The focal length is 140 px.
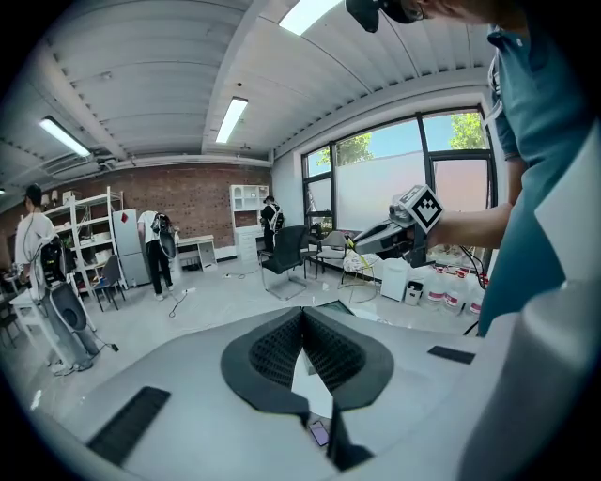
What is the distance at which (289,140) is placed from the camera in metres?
3.51

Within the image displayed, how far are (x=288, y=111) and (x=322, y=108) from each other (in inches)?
26.62

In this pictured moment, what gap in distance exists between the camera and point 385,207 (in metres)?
2.53

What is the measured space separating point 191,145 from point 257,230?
3.02 metres

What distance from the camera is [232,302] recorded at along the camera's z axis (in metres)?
2.02

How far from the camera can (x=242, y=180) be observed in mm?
4090

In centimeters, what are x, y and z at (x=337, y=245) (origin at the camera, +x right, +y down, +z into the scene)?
(71.9, 14.8, 289.4)

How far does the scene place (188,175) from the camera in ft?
10.13

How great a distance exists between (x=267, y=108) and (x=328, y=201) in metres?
2.52

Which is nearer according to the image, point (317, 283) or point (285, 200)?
point (317, 283)

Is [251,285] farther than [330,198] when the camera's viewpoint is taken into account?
No

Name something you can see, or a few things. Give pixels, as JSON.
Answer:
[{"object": "windows", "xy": [395, 169]}]

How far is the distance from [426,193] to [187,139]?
4407mm

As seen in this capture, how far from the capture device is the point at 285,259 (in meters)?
2.12

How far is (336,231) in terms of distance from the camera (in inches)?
117.27

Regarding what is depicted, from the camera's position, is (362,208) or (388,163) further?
(362,208)

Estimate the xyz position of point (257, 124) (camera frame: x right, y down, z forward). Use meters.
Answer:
(-1.007, -2.544, 2.573)

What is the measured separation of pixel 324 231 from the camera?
387.7cm
